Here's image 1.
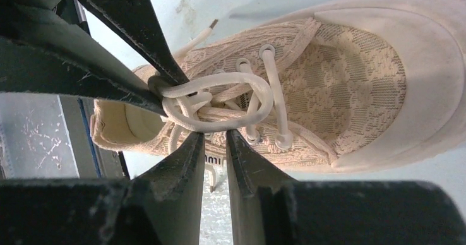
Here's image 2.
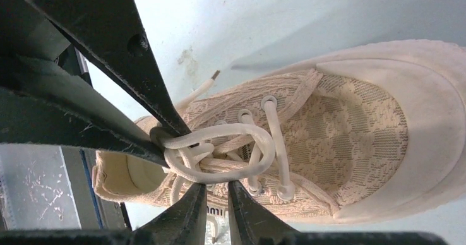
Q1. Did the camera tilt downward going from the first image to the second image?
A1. no

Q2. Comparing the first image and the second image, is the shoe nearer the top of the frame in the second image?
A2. no

